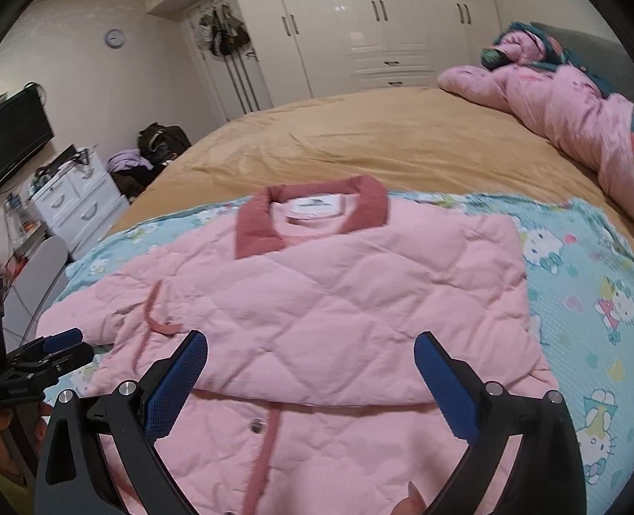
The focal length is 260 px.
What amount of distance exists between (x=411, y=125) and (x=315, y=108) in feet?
1.959

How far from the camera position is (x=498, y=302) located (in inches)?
7.82

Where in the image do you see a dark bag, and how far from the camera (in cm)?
(159, 140), 172.0 cm

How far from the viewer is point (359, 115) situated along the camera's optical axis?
0.865 metres

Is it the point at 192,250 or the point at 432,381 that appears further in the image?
the point at 192,250

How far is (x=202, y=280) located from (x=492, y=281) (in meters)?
0.333

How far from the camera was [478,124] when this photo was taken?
2.129 ft

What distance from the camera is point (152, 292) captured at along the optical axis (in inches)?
11.84

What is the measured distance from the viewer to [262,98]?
2605mm

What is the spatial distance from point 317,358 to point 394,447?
0.099 metres

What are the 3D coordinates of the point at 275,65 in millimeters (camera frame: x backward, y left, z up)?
(-1901, 381, 1828)

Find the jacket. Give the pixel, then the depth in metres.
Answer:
(334, 302), 0.229 metres

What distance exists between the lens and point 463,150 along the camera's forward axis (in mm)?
515

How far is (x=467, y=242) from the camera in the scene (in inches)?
9.12

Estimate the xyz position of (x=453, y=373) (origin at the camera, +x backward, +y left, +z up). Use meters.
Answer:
(-0.075, -0.049, -0.041)

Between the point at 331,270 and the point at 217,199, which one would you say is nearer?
the point at 331,270

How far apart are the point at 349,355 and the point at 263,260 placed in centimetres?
15.0

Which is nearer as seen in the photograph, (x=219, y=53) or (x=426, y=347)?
(x=426, y=347)

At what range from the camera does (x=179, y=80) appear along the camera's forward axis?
6.939 feet

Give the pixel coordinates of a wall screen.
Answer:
(13, 136)
